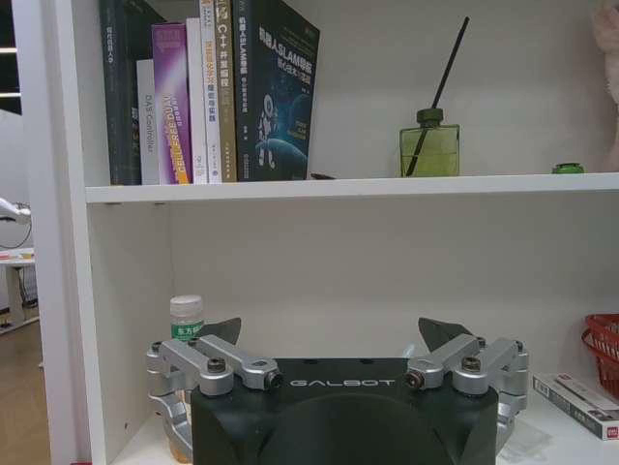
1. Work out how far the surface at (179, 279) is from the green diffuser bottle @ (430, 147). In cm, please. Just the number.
14.8
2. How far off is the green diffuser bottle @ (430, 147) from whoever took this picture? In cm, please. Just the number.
18.1
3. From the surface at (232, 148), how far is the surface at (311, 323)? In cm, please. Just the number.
10.9
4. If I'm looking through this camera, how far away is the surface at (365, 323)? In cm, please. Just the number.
21.0
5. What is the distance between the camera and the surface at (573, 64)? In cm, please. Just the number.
19.2
